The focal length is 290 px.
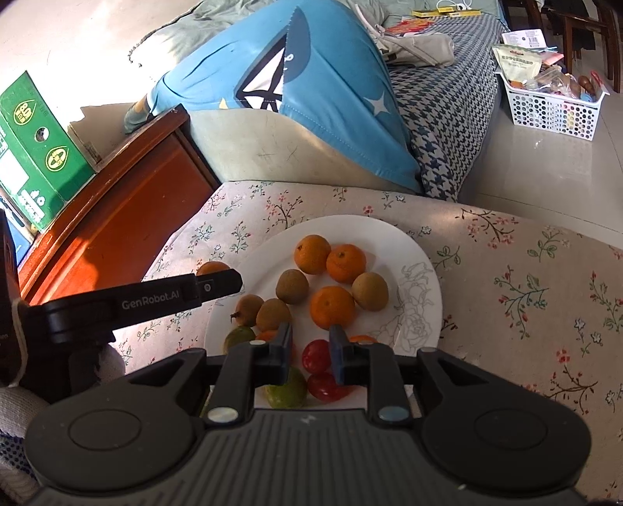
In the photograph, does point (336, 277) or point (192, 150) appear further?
point (192, 150)

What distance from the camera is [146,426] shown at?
4.7 cm

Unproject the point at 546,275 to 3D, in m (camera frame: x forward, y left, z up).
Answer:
(0.164, -0.182, -0.011)

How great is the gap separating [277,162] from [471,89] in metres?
0.476

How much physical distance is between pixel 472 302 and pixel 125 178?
0.440 metres

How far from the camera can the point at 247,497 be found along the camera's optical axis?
3.4cm

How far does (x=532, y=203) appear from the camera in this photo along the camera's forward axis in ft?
1.983

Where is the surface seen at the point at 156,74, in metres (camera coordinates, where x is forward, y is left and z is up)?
(0.489, 0.338, 0.421)

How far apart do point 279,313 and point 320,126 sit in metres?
0.178

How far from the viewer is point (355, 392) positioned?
0.570 feet

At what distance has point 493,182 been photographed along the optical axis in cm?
70.6

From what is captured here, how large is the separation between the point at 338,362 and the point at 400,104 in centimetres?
33.6

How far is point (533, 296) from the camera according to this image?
0.163 meters

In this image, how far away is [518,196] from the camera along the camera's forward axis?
0.639 metres

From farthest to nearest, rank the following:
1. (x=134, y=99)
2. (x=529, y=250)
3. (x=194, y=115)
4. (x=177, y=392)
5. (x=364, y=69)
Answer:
1. (x=134, y=99)
2. (x=194, y=115)
3. (x=364, y=69)
4. (x=529, y=250)
5. (x=177, y=392)

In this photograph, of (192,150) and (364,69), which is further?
(192,150)

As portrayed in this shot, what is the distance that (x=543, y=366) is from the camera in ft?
0.436

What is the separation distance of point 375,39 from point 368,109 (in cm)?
26.1

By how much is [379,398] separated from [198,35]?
0.778m

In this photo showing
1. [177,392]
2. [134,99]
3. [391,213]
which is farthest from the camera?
[134,99]

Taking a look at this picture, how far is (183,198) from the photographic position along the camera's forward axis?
43.2cm

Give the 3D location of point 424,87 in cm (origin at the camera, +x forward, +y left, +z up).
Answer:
(36.5, -18.2, 27.0)
